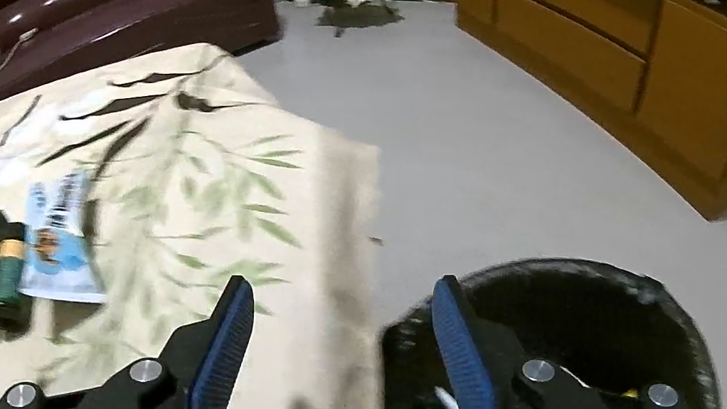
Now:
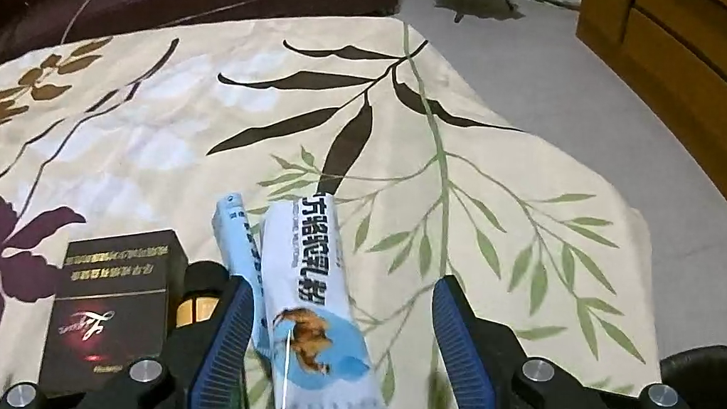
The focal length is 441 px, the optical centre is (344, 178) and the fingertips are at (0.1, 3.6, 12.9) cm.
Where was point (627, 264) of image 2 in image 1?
[305, 178]
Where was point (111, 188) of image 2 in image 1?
out of view
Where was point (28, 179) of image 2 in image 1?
out of view
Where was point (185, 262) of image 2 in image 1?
[6, 226]
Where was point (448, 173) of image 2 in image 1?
[180, 144]
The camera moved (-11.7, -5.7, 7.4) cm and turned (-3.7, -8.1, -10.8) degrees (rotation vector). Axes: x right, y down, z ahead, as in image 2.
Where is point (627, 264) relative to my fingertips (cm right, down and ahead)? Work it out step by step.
In image 1: (305, 178)
Lens distortion: too large to triangulate
Estimated depth ≈ 17.1 cm
Right of the camera ≈ 13.2 cm
Down from the camera ≈ 4.0 cm
Offset = (right, down, depth) − fingertips = (13.2, 4.0, 17.1) − (0.1, 3.6, 12.9) = (13.1, 0.4, 4.2) cm
Between the fingers? no
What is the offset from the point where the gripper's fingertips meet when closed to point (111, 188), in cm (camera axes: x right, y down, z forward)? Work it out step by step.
In image 1: out of view, so can't triangulate
Estimated depth ≈ 22.7 cm
Right of the camera ≈ -13.3 cm
Down from the camera ≈ 0.6 cm
Offset = (right, down, depth) − fingertips = (-13.3, 0.6, 22.7) − (0.1, 3.6, 12.9) = (-13.4, -3.0, 9.8) cm
Between the fingers? no
